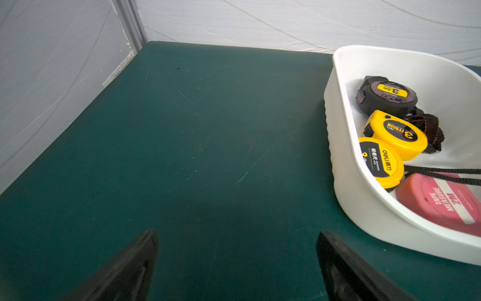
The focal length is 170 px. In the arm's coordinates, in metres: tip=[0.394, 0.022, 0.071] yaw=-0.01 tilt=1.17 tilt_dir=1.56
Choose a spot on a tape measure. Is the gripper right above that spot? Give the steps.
Tape measure: at (386, 128)
Going straight down, the gripper lands at: (237, 259)
Gap right in the image ≈ 0.176 m
Gap up in the image ≈ 0.120 m
Image right, in the arm's axes = (cos(yaw), sin(yaw)) = (cos(-0.01), sin(-0.01)) = (1.000, -0.010)
Image up, in the arm's axes = (-sin(yaw), cos(yaw)) = (0.010, 1.000)
Move = gap right * image right + gap up * image up = 0.176 * (1.000, -0.010) + 0.120 * (0.010, 1.000) = (0.177, 0.118) m
Target = tip + move = (0.394, 0.022) + (0.177, 0.118) = (0.571, 0.140) m
Length of the move = sqrt(0.177^2 + 0.118^2) = 0.213 m
Lined up (within 0.02 m)? 0.213 >= 0.02, so no
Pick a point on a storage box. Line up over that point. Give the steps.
Storage box: at (366, 62)
Going straight down, the gripper lands at: (237, 259)
Gap right in the image ≈ 0.192 m
Gap up in the image ≈ 0.227 m
Image right, in the arm's axes = (cos(yaw), sin(yaw)) = (cos(-0.01), sin(-0.01)) = (1.000, -0.010)
Image up, in the arm's axes = (-sin(yaw), cos(yaw)) = (0.010, 1.000)
Move = gap right * image right + gap up * image up = 0.192 * (1.000, -0.010) + 0.227 * (0.010, 1.000) = (0.194, 0.225) m
Target = tip + move = (0.394, 0.022) + (0.194, 0.225) = (0.588, 0.247) m
Length of the move = sqrt(0.194^2 + 0.225^2) = 0.297 m
Lined up before moving (within 0.02 m)? 0.297 >= 0.02, so no
